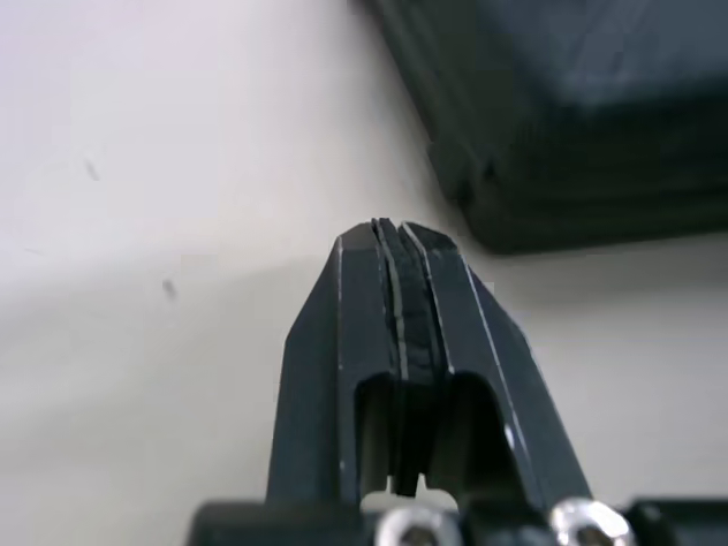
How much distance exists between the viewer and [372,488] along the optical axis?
63 mm

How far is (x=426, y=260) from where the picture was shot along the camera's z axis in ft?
0.232

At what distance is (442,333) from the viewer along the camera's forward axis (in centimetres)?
6.1

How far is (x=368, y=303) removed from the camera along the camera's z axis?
0.210 ft

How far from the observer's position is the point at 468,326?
0.062 meters

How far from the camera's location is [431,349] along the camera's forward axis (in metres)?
0.061

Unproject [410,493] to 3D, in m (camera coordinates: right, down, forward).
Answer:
(0.007, 0.033, 0.068)

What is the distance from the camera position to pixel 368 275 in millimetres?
68

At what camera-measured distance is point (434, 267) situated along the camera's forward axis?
0.070 m

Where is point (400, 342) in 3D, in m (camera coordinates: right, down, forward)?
(0.005, 0.009, 0.061)

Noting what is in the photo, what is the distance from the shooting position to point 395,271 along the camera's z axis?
0.070 m

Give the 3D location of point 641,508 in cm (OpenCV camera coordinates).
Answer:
(3.3, 2.8, 5.3)

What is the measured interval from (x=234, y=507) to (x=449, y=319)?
0.035 m
